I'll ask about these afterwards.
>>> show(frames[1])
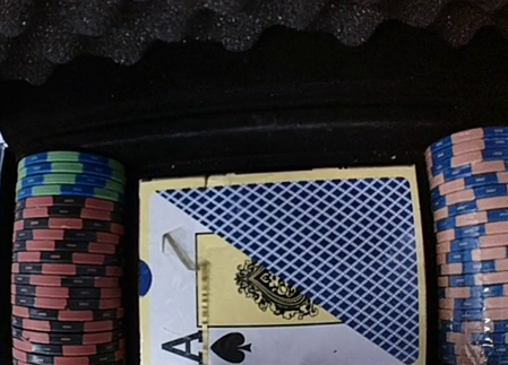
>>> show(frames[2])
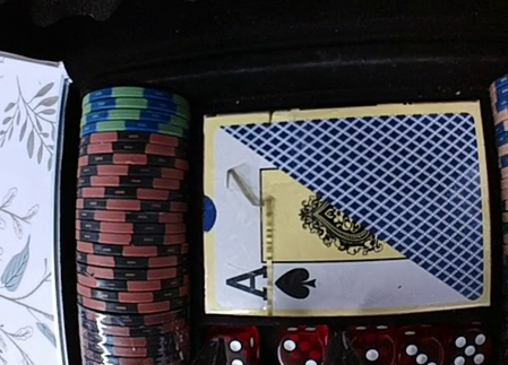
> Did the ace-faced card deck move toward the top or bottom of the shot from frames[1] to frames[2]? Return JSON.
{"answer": "top"}
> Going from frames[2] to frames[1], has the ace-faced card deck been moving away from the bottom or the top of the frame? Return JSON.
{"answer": "the top"}
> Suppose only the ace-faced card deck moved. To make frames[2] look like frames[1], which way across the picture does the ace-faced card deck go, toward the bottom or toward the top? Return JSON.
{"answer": "toward the bottom"}
